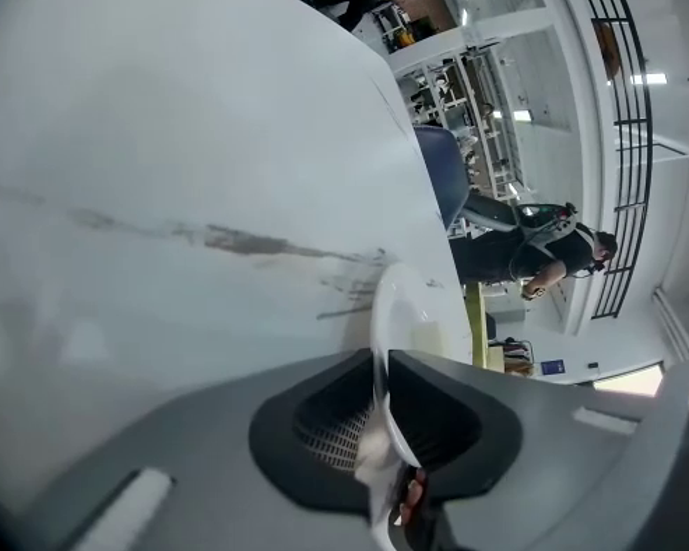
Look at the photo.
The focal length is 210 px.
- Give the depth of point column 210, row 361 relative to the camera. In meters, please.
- Approx. 0.058 m.
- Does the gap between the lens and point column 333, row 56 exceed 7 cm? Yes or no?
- Yes.
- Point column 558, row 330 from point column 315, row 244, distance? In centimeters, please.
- Approx. 525.6 cm.
